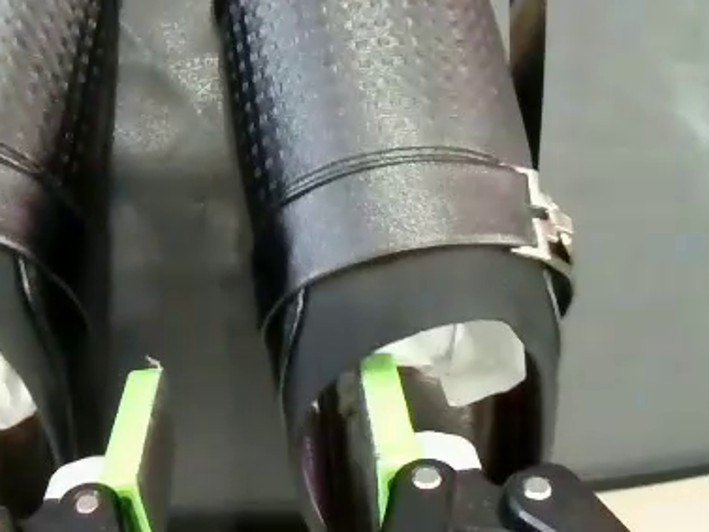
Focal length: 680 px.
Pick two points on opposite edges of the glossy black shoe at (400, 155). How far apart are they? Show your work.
Actual size ≈ 7.3 cm
Edge pixels: (246, 185), (523, 133)
Size in the image = √((523 - 246)² + (185 - 133)²) = 282 px
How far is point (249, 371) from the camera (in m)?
0.240
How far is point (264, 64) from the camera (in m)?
0.174
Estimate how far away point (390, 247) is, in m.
0.143
